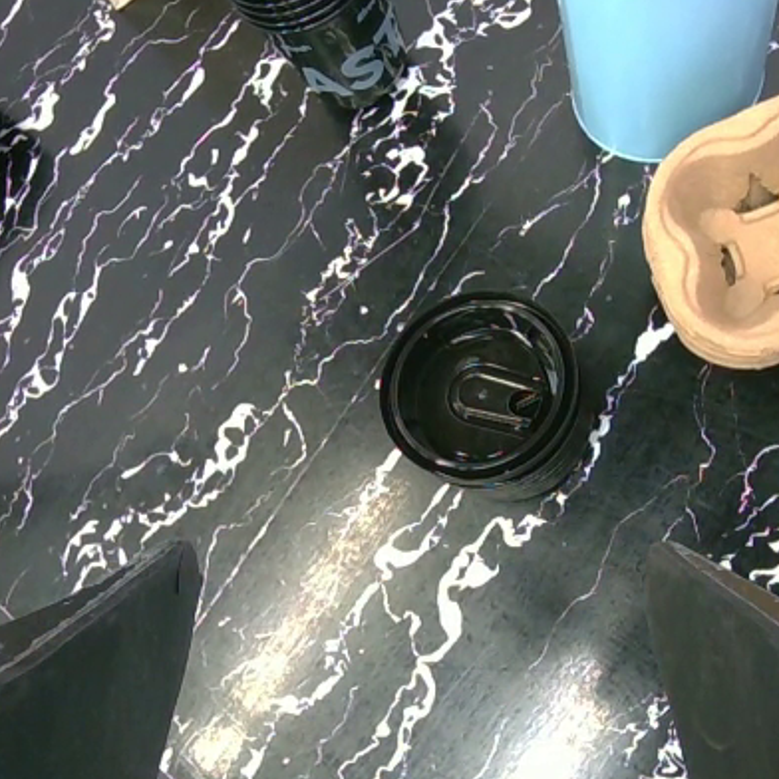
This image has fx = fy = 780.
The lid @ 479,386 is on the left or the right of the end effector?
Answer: right
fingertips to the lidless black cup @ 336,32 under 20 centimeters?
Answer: No.
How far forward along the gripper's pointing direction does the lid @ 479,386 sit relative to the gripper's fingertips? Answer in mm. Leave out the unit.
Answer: 177
